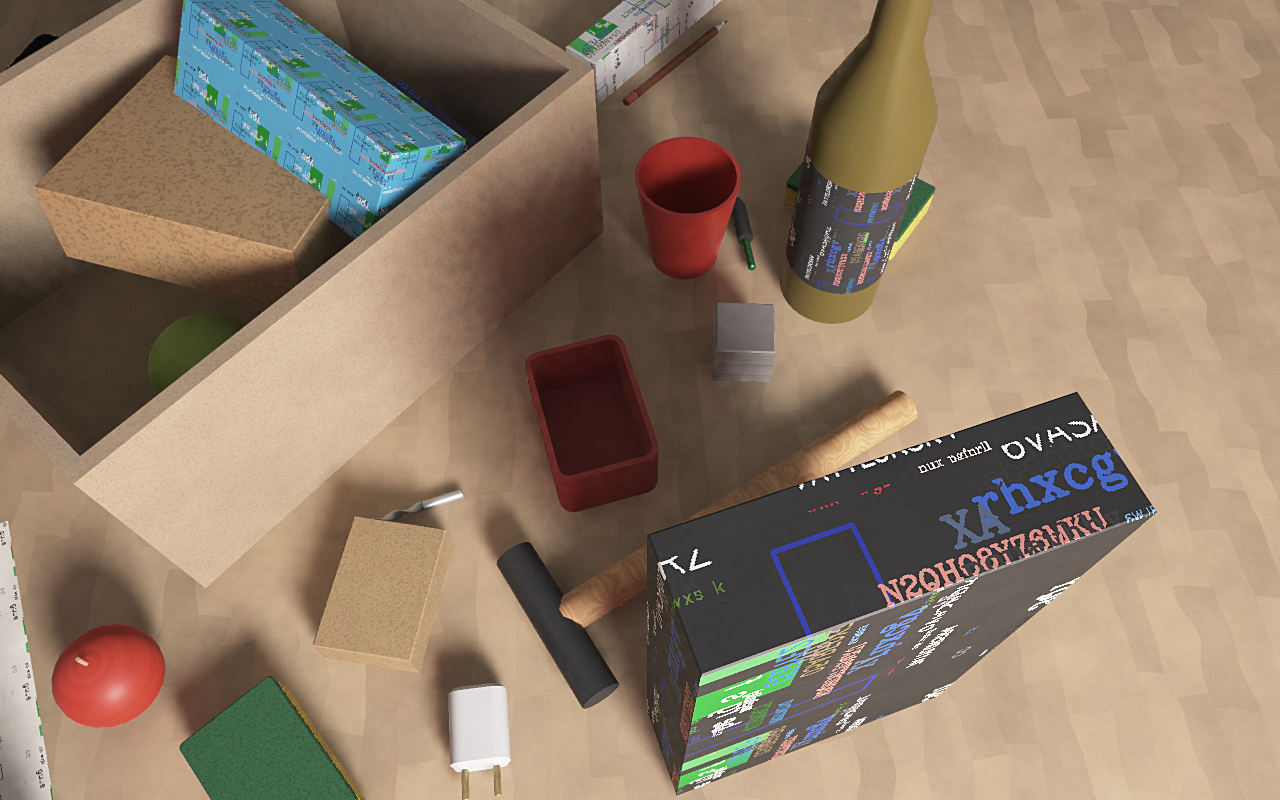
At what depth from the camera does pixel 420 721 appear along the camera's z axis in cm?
60.2

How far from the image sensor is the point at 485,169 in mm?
615

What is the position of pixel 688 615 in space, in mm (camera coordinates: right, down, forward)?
(16, 73, 325)

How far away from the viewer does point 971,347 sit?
2.408 feet

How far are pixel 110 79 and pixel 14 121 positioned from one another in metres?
0.071

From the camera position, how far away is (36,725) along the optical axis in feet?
1.975

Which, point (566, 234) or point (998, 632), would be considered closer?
point (998, 632)

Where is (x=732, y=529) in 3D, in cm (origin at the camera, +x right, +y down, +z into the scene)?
(3.3, 4.6, 34.0)

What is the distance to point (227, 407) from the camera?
0.555m

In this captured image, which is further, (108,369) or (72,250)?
(108,369)

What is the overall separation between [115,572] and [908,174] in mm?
588

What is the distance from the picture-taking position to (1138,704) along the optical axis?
60.4 cm

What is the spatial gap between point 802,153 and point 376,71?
15.02 inches

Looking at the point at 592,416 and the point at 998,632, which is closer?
the point at 998,632

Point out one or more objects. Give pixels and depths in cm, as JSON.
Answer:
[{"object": "pen", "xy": [672, 64], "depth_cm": 87.6}, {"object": "bin", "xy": [593, 422], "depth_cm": 70.1}]

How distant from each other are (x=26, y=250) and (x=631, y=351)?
18.14 inches

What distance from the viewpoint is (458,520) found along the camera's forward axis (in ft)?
2.190

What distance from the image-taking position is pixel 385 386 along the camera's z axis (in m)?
0.672
